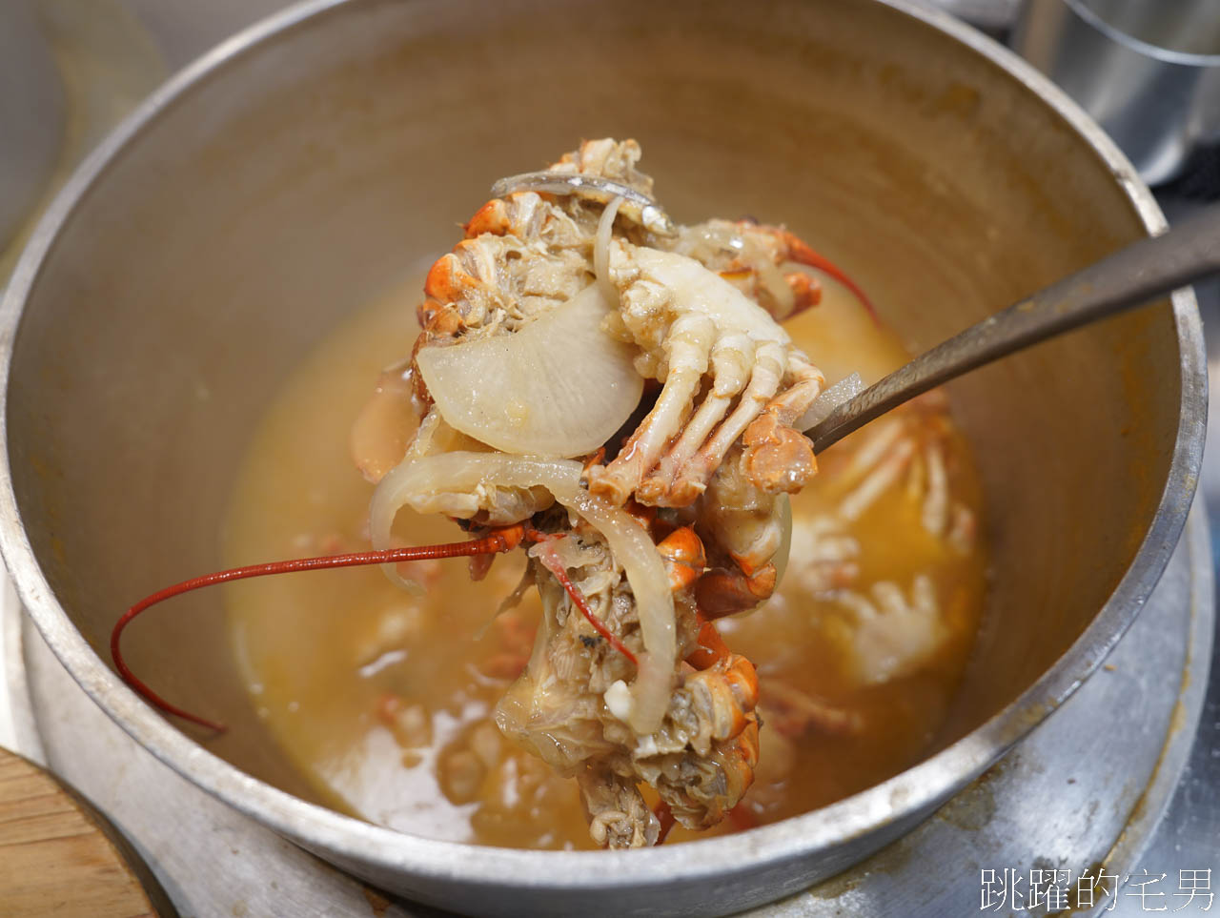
less depth (point x=283, y=618 vs point x=662, y=639)	point x=662, y=639
camera-nearest of point x=102, y=224 and the translucent onion slice at x=579, y=500	the translucent onion slice at x=579, y=500
the red lobster antenna at x=326, y=564 z distance from camera	0.253 m
point x=102, y=224 distance from the red lobster antenna at x=326, y=564	0.152 m
